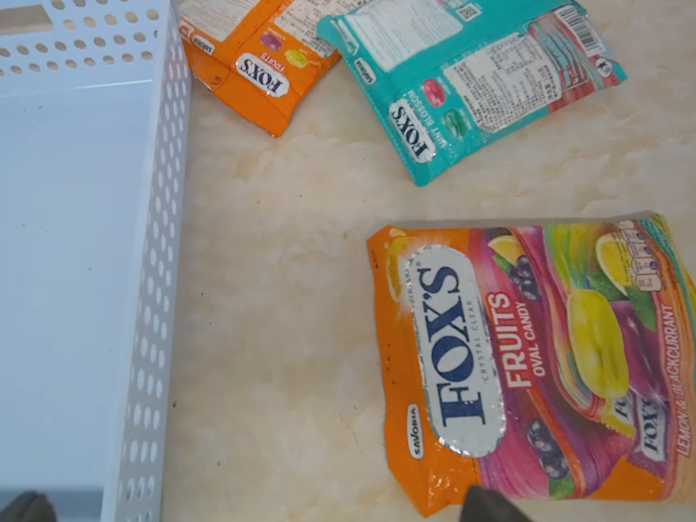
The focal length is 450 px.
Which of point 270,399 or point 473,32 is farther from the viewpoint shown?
point 473,32

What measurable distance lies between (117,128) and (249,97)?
9.8 cm

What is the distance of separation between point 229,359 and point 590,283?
0.648 ft

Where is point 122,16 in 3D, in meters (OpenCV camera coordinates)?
(-0.143, -0.145, 0.260)

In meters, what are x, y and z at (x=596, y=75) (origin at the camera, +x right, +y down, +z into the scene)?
(0.151, -0.110, 0.316)

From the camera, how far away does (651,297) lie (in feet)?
0.889

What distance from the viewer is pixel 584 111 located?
324 millimetres

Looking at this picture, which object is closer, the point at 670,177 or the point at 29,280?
the point at 29,280

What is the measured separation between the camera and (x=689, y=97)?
33.0 cm

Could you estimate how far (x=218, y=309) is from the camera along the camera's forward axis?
10.38 inches

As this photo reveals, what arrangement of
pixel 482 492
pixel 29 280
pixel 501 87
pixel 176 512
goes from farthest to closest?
pixel 501 87, pixel 29 280, pixel 176 512, pixel 482 492

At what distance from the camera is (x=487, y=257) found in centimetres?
26.3

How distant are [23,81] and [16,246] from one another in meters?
0.123

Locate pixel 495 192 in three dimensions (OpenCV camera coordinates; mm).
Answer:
(87, -40, 301)

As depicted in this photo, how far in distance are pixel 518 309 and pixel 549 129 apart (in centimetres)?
12.7

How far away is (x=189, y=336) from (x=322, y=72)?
19.2cm

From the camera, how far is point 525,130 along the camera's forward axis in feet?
1.040

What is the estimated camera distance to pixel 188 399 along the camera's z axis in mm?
245

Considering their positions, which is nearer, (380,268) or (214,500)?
(214,500)

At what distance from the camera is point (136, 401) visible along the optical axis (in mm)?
190

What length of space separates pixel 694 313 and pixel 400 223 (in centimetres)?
15.0

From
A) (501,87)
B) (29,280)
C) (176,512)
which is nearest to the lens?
(176,512)

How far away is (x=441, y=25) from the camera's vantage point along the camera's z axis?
307 millimetres
